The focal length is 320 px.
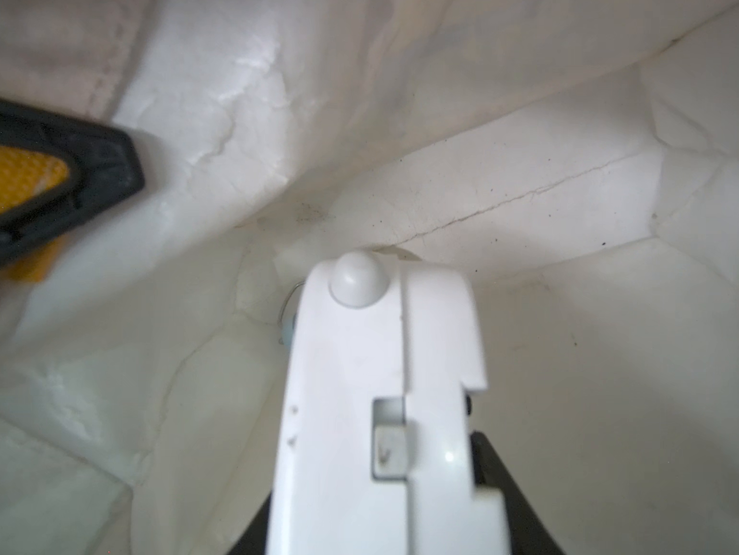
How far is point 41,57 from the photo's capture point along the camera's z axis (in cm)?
7.7

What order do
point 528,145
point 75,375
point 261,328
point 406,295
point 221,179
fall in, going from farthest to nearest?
point 261,328 > point 528,145 > point 75,375 > point 221,179 > point 406,295

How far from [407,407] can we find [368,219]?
220 millimetres

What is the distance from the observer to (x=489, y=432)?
181 millimetres

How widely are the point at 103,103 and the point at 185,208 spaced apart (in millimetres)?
31

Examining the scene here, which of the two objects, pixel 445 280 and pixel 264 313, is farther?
pixel 264 313

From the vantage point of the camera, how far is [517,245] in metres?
0.244

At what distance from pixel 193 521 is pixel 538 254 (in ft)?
0.848

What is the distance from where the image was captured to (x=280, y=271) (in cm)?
28.6

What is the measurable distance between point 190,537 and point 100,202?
0.477 ft

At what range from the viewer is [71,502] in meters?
0.128

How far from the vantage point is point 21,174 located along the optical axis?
86 millimetres

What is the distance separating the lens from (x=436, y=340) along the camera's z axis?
7.1 centimetres

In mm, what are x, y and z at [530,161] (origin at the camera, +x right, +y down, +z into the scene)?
(118, -79, 226)

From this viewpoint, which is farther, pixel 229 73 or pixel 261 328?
pixel 261 328

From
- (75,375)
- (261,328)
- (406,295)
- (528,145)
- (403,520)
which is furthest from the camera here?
(261,328)

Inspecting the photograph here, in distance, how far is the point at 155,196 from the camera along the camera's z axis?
0.342ft

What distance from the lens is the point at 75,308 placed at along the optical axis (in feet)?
0.378

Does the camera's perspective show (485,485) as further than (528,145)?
No

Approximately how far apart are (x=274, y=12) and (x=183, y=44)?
0.023 m

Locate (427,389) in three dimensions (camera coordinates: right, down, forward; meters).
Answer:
(0.012, 0.021, 0.066)

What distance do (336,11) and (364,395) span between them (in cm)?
8.8

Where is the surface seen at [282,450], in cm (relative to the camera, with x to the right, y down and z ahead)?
(-1.6, 2.9, 6.1)
